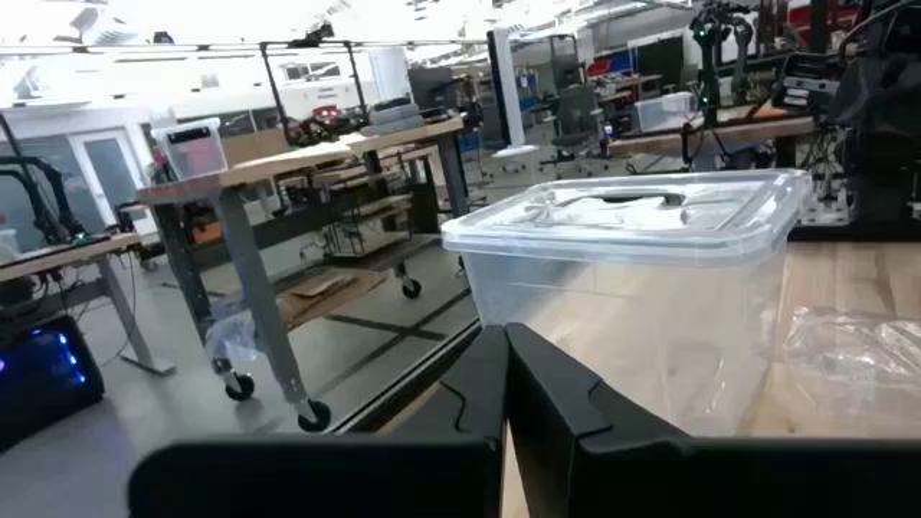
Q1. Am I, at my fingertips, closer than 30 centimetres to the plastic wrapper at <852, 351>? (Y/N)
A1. N

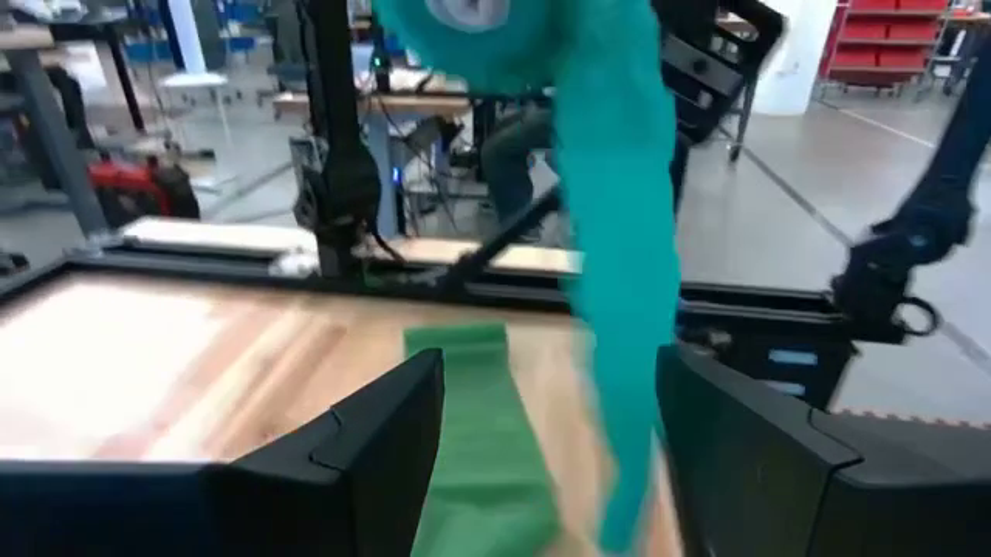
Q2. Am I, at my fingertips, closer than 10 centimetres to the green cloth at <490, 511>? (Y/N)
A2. N

